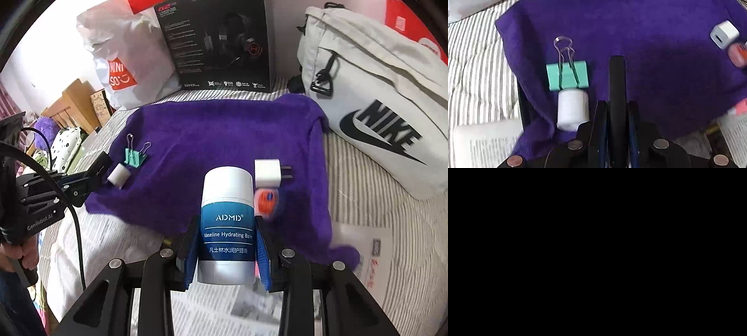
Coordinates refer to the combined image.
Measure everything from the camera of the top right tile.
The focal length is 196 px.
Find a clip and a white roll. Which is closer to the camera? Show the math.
Clip: at (567, 75), depth ≈ 19.4 cm
White roll: at (572, 110), depth ≈ 16.0 cm
Depths: 16.0 < 19.4
Closer: white roll
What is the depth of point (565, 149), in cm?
7.5
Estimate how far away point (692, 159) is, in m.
0.07
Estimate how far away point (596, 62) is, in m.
0.22
